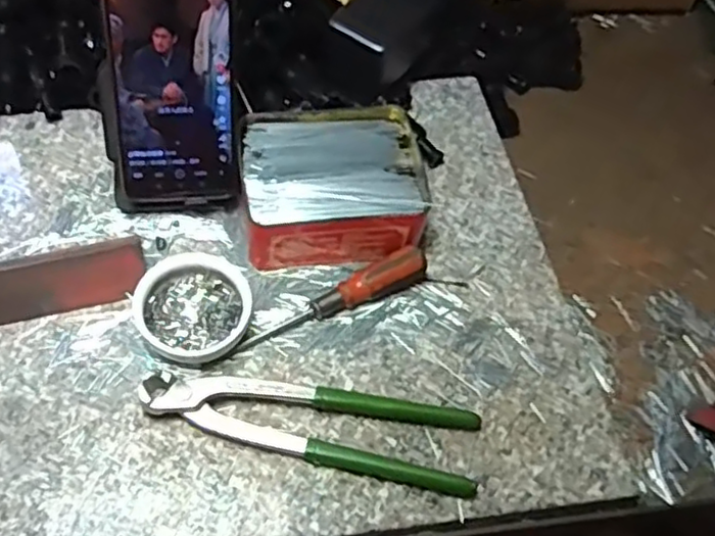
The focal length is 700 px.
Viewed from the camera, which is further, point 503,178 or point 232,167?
point 503,178

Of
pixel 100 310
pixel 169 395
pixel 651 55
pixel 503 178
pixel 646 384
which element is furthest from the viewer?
pixel 651 55

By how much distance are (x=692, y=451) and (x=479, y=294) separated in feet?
0.54

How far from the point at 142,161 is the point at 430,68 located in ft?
0.86

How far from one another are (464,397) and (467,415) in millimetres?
17

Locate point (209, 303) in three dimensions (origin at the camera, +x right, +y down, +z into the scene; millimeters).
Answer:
(-98, 24, 449)

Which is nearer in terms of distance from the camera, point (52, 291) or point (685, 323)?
point (52, 291)

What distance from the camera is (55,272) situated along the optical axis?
437 mm

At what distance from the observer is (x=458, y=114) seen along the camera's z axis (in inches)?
23.31

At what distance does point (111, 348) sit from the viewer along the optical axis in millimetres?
433

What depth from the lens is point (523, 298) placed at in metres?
0.49

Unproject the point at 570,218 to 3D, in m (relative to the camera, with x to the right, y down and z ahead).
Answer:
(0.162, -0.036, 0.578)

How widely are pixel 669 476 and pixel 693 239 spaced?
0.664 ft

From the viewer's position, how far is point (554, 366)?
1.530 ft

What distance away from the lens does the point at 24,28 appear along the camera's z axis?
1.750 feet

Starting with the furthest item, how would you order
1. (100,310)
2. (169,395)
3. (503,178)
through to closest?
(503,178) → (100,310) → (169,395)

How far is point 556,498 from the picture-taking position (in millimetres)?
415

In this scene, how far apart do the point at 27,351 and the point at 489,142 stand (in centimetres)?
37.8

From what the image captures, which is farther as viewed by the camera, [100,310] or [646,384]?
[646,384]

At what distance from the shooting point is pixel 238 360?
439 mm

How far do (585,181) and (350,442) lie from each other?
313mm

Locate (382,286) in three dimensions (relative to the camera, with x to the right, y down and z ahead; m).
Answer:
(0.014, 0.013, 0.464)

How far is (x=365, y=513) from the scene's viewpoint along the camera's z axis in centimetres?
39.5
